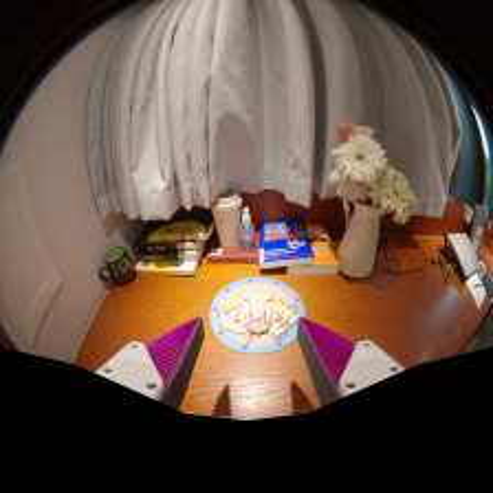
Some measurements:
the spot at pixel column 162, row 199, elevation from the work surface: 9.4 in
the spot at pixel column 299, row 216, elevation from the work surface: 2.6 in
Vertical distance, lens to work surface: 14.9 in
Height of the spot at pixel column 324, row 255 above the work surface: 1.5 in
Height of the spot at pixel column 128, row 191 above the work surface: 10.7 in
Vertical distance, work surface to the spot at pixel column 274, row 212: 3.2 in
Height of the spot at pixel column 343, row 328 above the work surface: 0.0 in
